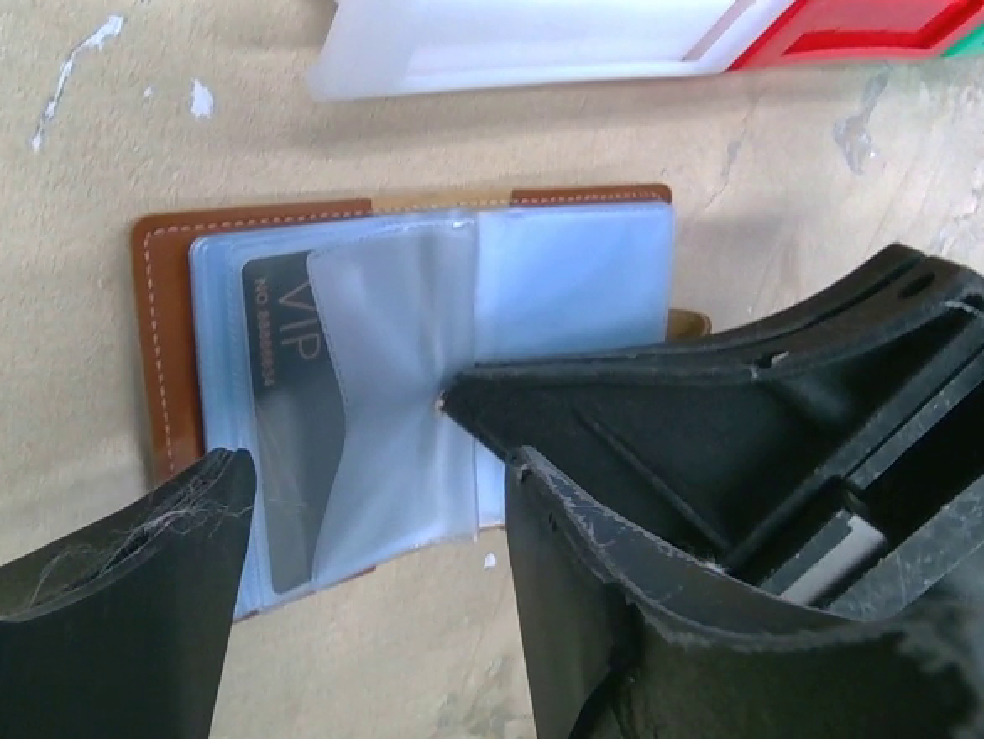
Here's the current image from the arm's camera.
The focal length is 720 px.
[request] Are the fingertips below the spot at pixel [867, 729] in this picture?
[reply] no
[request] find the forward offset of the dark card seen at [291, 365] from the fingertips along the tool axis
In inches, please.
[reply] approximately 1.1 in
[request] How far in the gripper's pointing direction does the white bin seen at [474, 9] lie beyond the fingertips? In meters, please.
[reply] approximately 0.055 m
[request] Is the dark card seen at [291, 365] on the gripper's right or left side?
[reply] left
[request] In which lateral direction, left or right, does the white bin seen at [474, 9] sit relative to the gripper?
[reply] right
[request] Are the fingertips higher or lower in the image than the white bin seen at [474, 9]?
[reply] lower
